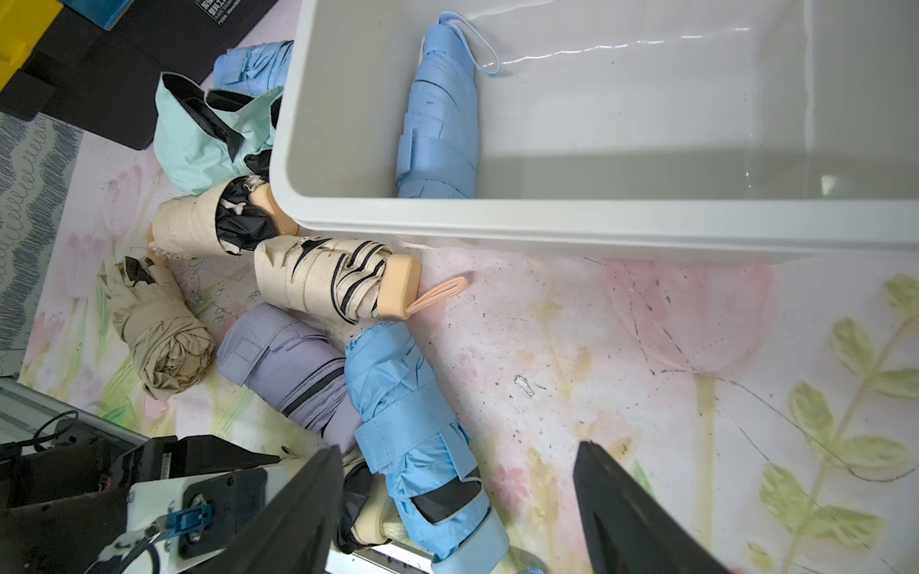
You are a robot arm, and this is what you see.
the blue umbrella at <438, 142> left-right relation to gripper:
Left.
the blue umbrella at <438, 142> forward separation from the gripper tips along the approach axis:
189 millimeters.
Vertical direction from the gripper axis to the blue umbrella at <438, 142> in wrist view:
Up.
